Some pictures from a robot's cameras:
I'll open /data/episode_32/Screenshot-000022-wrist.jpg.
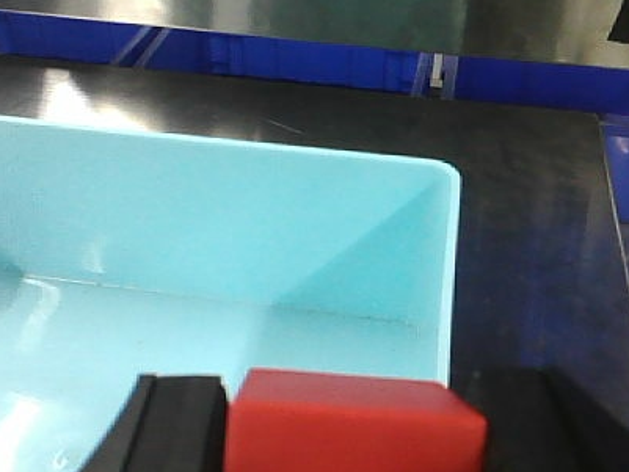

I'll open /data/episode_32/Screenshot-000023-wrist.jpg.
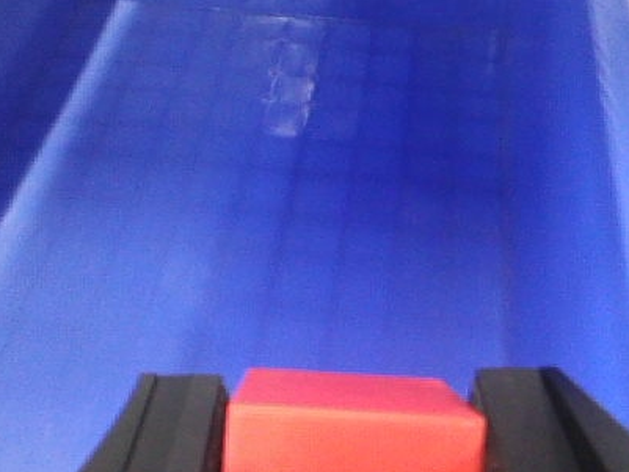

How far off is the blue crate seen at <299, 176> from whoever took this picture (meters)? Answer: 0.475 meters
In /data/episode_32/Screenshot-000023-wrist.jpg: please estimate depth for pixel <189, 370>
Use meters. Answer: 0.392 meters
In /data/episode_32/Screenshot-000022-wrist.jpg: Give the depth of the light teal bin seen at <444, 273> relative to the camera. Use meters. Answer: 0.309 meters
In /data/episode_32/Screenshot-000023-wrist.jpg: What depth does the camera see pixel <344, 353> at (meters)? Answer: 0.398 meters
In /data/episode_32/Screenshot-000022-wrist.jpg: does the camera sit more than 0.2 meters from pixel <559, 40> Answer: Yes
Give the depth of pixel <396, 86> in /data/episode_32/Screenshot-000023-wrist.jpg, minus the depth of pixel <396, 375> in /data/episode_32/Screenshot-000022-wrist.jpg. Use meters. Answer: 0.134 meters
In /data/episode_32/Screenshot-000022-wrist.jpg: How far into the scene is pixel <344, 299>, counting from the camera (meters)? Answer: 0.418 meters
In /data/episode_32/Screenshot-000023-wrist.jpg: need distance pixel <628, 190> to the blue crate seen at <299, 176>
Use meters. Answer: 0.252 meters
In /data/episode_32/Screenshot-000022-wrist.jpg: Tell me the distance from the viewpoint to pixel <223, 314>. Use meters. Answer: 0.422 meters
